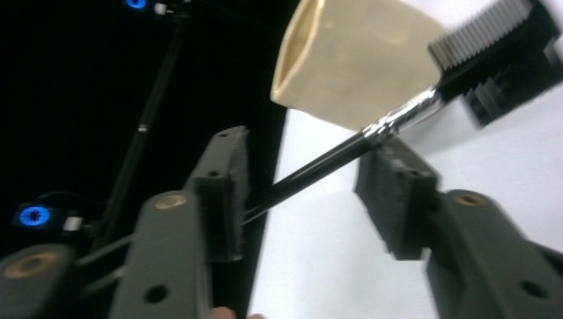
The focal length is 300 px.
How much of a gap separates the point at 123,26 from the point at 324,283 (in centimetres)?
88.8

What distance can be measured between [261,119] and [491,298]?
3.371 feet

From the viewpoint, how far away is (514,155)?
0.512 feet

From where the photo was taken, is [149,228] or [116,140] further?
[116,140]

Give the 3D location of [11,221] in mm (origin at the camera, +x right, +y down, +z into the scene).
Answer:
(-647, 149, 716)

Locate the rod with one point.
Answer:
[329, 162]

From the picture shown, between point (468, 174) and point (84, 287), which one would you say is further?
point (468, 174)

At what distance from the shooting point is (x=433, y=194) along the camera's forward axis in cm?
7.6

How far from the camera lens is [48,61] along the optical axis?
0.77m

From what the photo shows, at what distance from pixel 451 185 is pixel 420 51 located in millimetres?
88

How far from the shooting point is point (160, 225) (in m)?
0.07

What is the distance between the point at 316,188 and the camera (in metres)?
0.39

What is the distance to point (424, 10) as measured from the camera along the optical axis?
0.882 feet

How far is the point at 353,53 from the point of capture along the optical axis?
18.0 centimetres

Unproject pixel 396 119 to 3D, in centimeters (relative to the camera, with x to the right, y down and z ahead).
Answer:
(3.6, -1.3, 9.4)

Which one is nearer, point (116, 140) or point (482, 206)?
point (482, 206)

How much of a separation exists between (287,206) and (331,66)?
32.2cm

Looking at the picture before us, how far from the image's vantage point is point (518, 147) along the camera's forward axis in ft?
0.51

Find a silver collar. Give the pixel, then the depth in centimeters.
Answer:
[410,113], 9.4 centimeters
